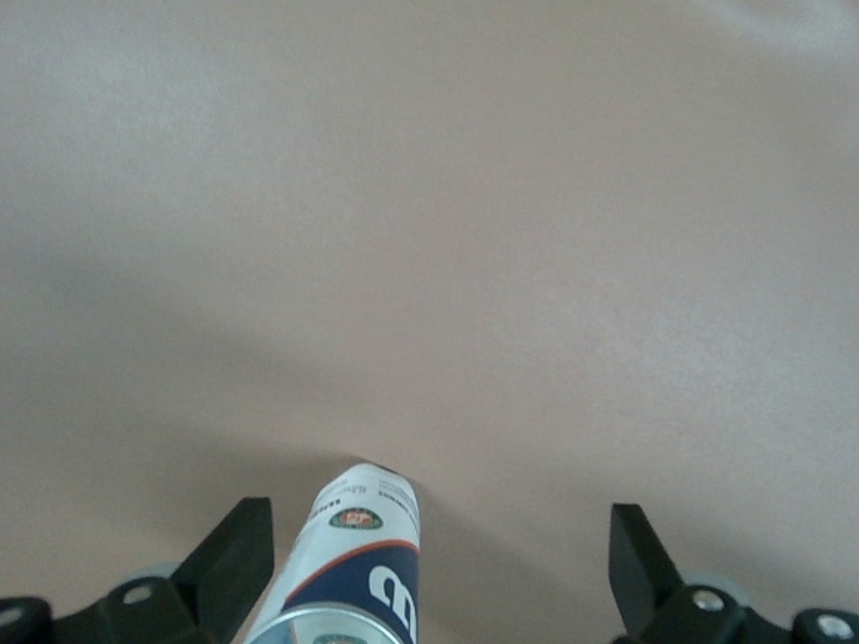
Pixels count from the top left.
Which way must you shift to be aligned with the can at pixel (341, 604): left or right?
left
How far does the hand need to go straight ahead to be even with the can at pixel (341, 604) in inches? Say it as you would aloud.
two inches
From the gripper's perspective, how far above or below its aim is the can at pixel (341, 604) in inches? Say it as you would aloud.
down by two inches
